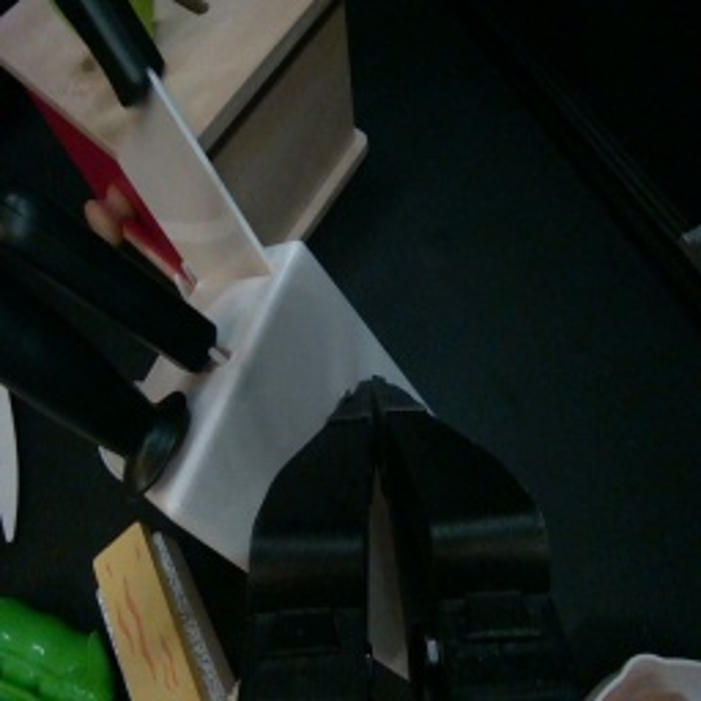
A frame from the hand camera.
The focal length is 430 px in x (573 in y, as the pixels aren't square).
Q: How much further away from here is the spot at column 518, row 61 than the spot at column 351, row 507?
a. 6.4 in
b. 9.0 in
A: b
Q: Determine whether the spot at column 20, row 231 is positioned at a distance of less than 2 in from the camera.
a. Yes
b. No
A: b
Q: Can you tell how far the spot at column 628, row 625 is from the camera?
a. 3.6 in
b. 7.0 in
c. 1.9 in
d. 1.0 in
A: b
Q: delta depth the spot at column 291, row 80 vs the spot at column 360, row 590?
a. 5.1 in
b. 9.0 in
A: a
